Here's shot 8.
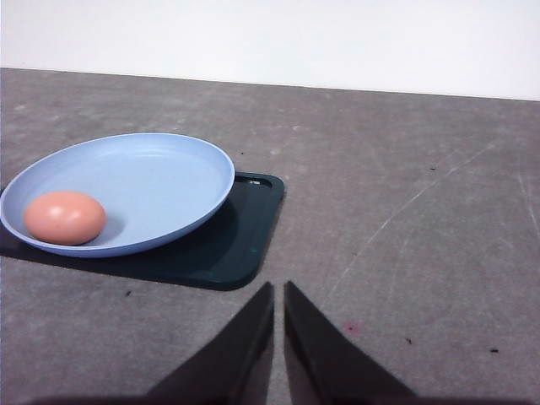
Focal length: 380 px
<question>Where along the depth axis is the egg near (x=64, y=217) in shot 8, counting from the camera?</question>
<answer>282 mm</answer>
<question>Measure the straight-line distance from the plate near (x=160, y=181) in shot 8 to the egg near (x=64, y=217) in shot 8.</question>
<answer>115 mm</answer>
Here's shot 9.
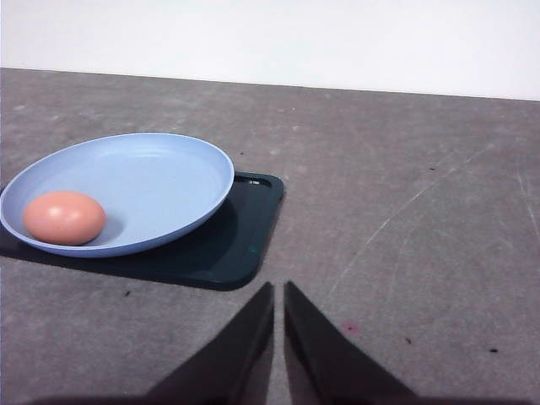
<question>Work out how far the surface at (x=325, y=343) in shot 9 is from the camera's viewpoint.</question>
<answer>84 mm</answer>
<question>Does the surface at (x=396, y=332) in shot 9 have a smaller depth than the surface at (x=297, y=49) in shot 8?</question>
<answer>yes</answer>
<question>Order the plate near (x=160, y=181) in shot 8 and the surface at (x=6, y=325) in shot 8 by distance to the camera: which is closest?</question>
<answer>the surface at (x=6, y=325) in shot 8</answer>
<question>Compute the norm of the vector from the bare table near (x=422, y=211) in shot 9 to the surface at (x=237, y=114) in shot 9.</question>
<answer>323 mm</answer>
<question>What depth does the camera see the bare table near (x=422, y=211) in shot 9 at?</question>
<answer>371 mm</answer>
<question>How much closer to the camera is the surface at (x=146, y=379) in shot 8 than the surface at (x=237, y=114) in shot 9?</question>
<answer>358 mm</answer>
